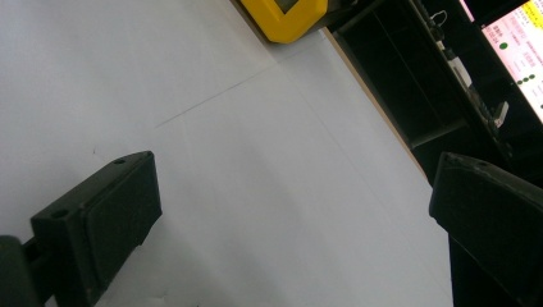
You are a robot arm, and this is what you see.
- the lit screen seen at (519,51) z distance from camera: 1145 millimeters
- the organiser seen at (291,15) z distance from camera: 200 millimeters
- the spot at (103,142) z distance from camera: 106 millimeters
